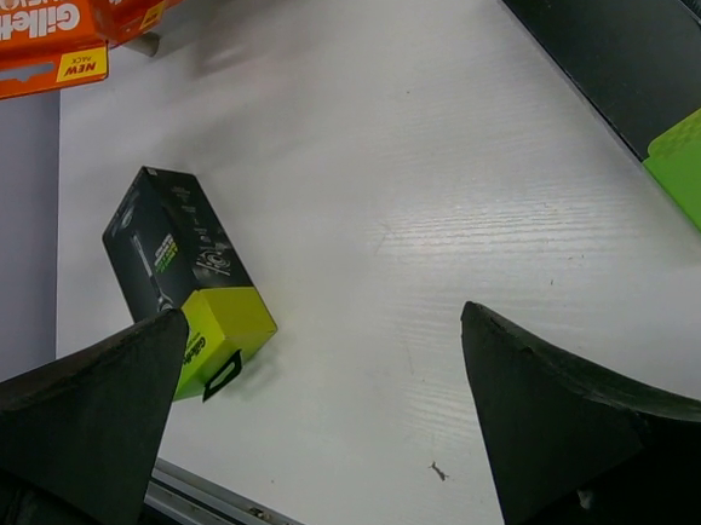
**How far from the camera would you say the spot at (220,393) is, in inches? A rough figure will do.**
Around 17in.

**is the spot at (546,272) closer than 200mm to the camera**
No.

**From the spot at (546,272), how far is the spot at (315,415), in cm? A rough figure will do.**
Around 20cm.

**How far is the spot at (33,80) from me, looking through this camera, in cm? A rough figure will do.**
Around 26cm.

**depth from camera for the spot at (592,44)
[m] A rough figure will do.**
Around 0.20m.

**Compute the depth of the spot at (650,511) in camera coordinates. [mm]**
Around 64mm.

